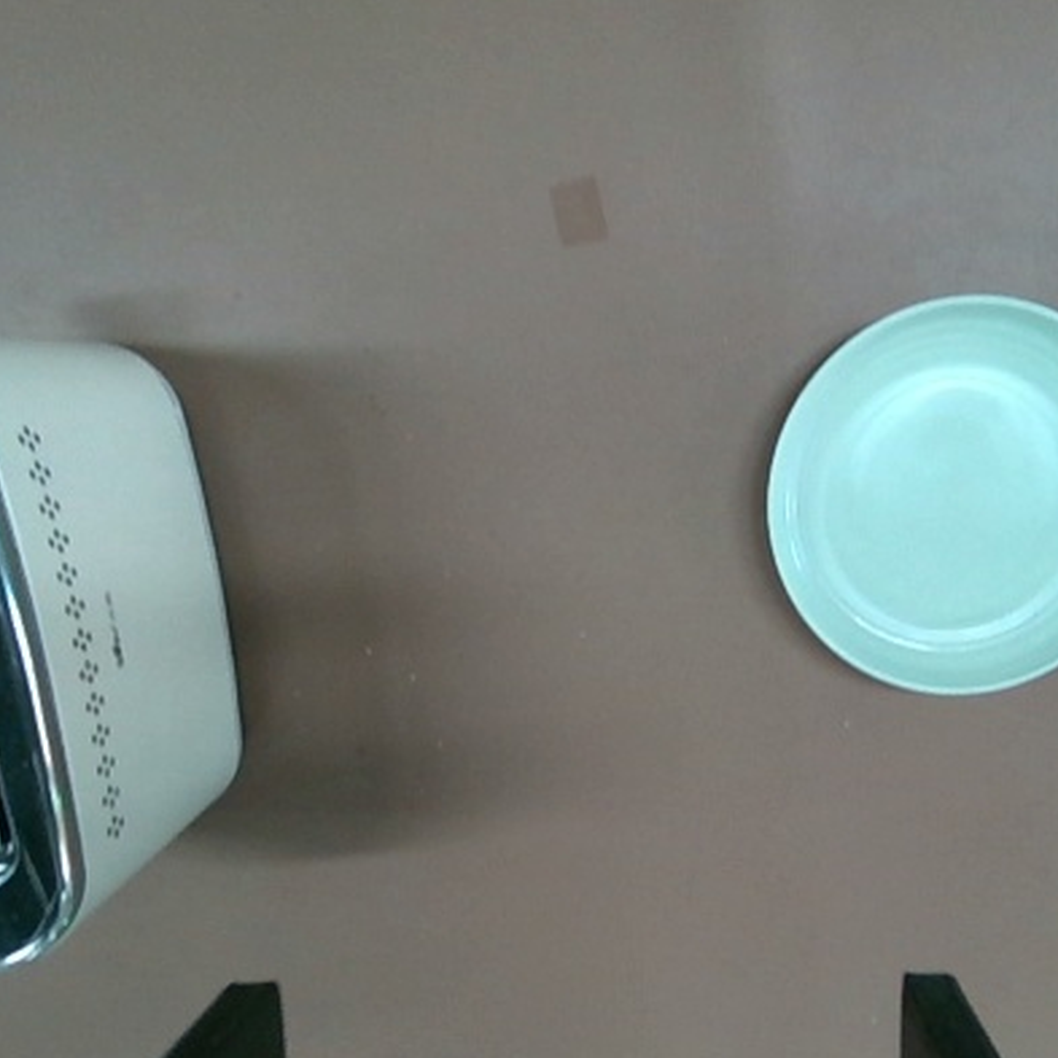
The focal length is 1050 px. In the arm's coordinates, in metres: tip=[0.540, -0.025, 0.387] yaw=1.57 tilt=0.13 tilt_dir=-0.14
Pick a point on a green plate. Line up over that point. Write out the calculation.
Green plate: pixel (967, 494)
Going straight down, the gripper lands at: (659, 559)
Error right in the picture ≈ 0.160 m
Error up in the picture ≈ 0.033 m
Picture right, in the arm's axes = (cos(yaw), sin(yaw)) = (cos(1.57), sin(1.57)) = (0.001, 1.000)
Picture up, in the arm's axes = (-sin(yaw), cos(yaw)) = (-1.000, 0.001)
Move = error right × picture right + error up × picture up = 0.160 × (0.001, 1.000) + 0.033 × (-1.000, 0.001) = (-0.033, 0.160) m
Target = tip + move = (0.540, -0.025) + (-0.033, 0.160) = (0.507, 0.135) m
Length of the move = √((-0.033)² + 0.160²) = 0.163 m
Lined up before the move (within 0.02 m)? 0.163 ≥ 0.02, so no
